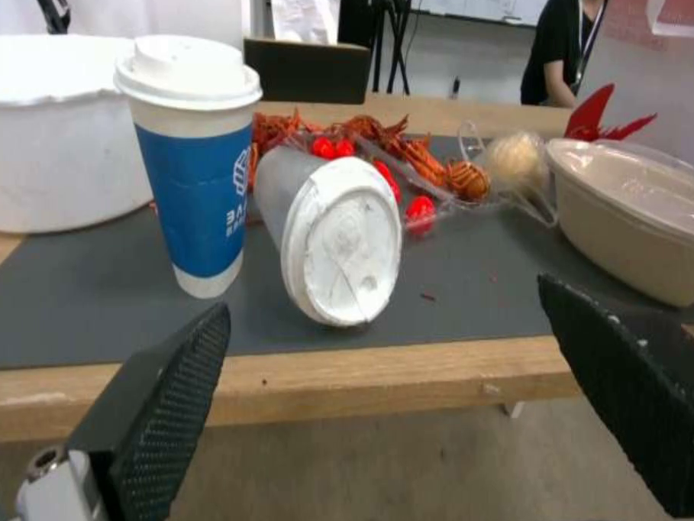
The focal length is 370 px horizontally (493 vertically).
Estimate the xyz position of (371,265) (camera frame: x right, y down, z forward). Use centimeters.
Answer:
(1.6, 0.3, 23.5)

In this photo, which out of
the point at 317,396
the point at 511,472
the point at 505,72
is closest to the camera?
the point at 317,396

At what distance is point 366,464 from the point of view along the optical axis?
107.2 cm

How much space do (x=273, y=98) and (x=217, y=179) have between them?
0.486 m

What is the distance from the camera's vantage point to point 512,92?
3046 mm

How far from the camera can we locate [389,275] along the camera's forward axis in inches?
9.55

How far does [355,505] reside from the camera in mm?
992

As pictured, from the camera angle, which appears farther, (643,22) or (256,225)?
(643,22)

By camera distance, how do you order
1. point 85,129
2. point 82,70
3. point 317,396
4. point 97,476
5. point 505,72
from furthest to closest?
1. point 505,72
2. point 82,70
3. point 85,129
4. point 317,396
5. point 97,476

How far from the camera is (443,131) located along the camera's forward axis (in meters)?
0.642

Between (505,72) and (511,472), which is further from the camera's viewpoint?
(505,72)

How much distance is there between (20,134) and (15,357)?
0.124 meters

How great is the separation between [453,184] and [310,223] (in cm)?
26.2

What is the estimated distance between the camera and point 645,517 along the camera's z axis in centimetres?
103.8

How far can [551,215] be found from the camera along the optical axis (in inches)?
16.43

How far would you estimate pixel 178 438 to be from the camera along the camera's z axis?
8.7cm

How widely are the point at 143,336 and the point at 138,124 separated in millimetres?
101

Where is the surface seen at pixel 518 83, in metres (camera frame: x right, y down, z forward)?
(1.402, -1.084, 3.014)

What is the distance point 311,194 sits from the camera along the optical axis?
0.215 metres

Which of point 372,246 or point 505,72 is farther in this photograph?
point 505,72

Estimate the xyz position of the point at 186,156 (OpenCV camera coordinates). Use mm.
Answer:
(-95, -46, 219)

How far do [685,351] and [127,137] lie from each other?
1.177 feet

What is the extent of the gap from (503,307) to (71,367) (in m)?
0.300
